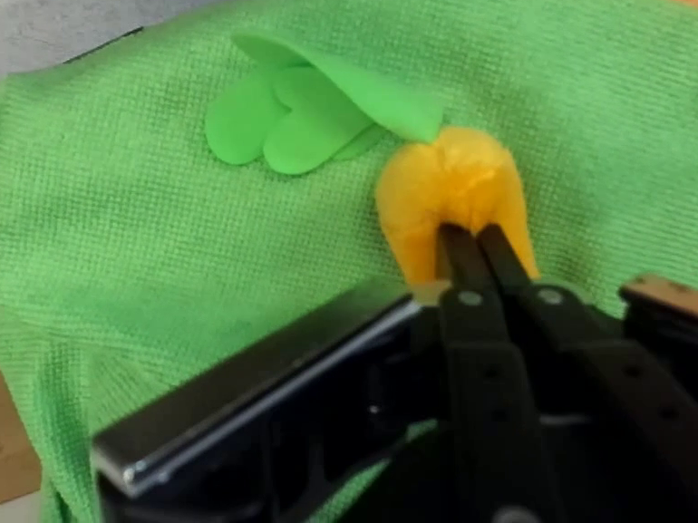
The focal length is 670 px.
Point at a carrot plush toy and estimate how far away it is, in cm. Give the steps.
Pixel: (453, 183)
Opposite edges: (379, 222), (524, 196)
Apparent span = sqrt((524 - 379)^2 + (222 - 196)^2) = 147 px
True span: about 3.9 cm
Distance from the camera = focal length * true span / apparent span = 670 * 3.9 / 147 = 17.8 cm
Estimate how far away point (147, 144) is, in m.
0.195
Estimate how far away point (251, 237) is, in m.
0.198
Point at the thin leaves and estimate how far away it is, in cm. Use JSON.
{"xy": [313, 129], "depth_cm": 19.2}
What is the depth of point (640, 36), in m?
0.190
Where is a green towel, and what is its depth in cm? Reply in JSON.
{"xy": [177, 233], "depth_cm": 19.8}
